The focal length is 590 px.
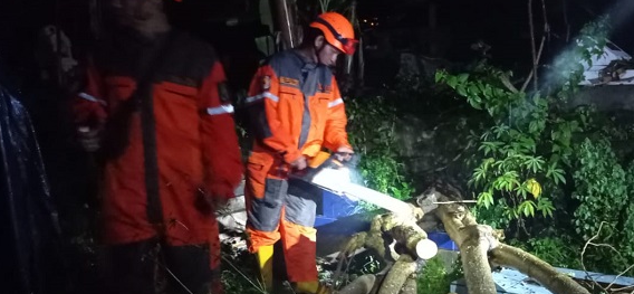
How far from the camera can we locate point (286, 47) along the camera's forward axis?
4658mm

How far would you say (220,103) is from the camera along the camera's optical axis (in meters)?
2.87

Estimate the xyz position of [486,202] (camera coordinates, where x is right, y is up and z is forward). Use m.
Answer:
(1.41, -0.47, 4.84)

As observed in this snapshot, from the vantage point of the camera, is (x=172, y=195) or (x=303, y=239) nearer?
(x=172, y=195)

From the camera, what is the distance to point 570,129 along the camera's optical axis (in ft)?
15.2

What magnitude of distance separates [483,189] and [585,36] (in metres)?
1.56

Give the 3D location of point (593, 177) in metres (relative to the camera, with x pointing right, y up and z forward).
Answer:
(2.18, -0.24, 4.51)

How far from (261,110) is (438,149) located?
2.46 meters

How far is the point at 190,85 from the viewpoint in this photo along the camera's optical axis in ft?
9.11

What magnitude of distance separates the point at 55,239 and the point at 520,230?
147 inches

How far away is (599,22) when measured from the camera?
4.83 metres

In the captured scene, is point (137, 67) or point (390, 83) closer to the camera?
point (137, 67)

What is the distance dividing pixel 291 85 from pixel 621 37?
2920 millimetres

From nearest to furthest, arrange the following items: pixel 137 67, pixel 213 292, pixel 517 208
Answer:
pixel 137 67
pixel 213 292
pixel 517 208

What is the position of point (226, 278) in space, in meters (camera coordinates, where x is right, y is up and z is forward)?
(-0.56, -0.82, 3.72)

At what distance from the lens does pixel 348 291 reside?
3384 millimetres

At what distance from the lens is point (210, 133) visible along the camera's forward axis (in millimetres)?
2879

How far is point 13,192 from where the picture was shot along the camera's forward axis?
2.80 meters

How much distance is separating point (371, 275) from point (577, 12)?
352cm

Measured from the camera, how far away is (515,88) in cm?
523

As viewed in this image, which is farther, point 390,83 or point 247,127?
point 390,83

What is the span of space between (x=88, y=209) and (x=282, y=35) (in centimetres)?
211

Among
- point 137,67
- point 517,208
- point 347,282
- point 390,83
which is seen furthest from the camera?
point 390,83
